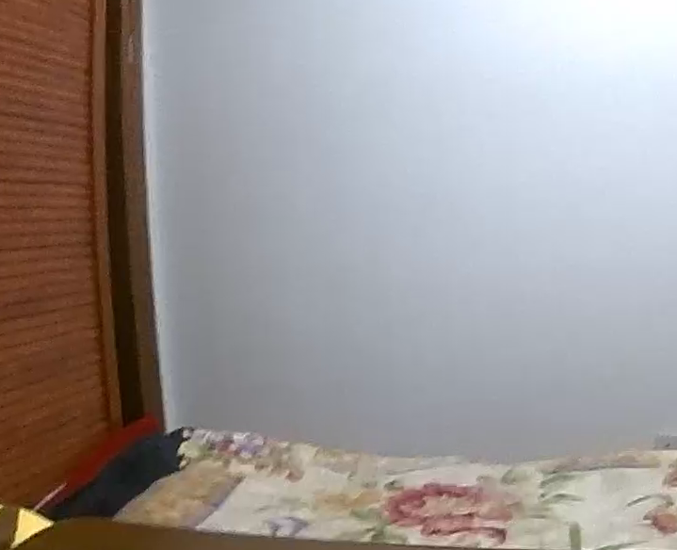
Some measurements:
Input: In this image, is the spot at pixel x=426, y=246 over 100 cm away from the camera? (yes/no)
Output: Yes
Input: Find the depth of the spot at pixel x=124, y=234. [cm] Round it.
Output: Roughly 145 cm
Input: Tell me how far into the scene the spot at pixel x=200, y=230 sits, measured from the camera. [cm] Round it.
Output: Roughly 243 cm
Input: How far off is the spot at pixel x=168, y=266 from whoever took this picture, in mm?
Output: Roughly 2472 mm
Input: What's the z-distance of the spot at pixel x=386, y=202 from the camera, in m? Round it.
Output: Roughly 2.22 m
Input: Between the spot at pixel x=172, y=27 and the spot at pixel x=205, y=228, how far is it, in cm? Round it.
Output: Roughly 78 cm
